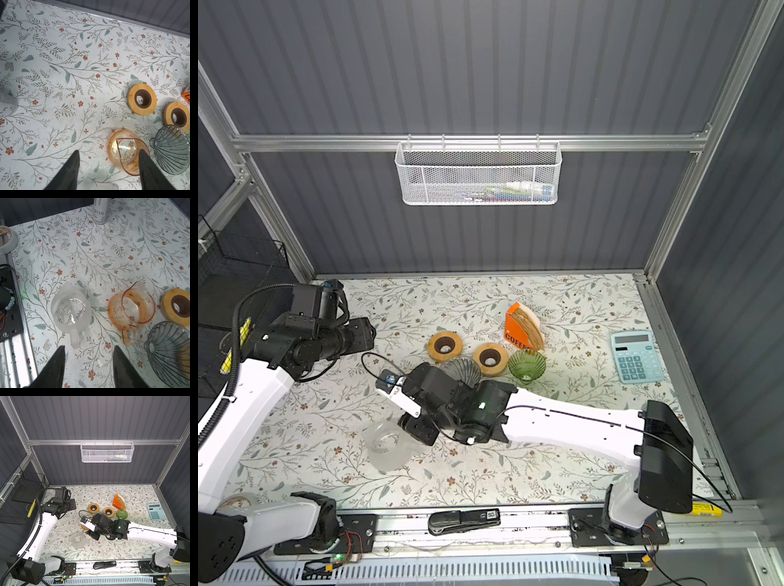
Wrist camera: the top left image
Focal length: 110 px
Prompt: Looking at the image, how far left or right of the fingertips is the orange pitcher near (124, 148)?
Response: 5.2 cm to the right

Prompt: With 10 cm more along my pointing direction, would I still be short of the orange pitcher near (124, 148)?
Response: yep

